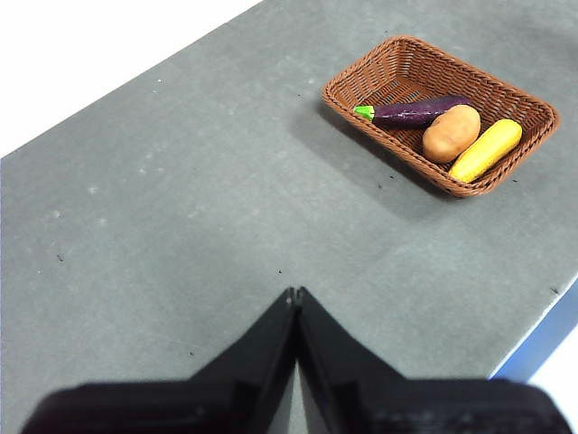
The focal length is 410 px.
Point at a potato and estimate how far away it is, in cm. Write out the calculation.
Pixel: (454, 130)
Edges: (425, 156), (476, 111)
Apparent size = √((476 - 425)² + (156 - 111)²) = 68 px
Physical size ≈ 9.2 cm
Depth = focal length × physical size / apparent size = 410 × 9.2 / 68 = 55.5 cm
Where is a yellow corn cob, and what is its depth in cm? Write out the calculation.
Pixel: (500, 137)
Edges: (476, 141), (496, 162)
Apparent size = √((496 - 476)² + (162 - 141)²) = 29 px
Physical size ≈ 3.8 cm
Depth = focal length × physical size / apparent size = 410 × 3.8 / 29 = 53.7 cm
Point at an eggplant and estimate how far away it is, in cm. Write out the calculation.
Pixel: (412, 115)
Edges: (411, 103), (414, 127)
Apparent size = √((414 - 411)² + (127 - 103)²) = 24 px
Physical size ≈ 3.5 cm
Depth = focal length × physical size / apparent size = 410 × 3.5 / 24 = 59.8 cm
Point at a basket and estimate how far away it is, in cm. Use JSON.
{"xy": [406, 70], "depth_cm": 68.7}
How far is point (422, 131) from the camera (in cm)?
61.9
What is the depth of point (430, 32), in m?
0.762
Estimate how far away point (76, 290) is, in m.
0.565
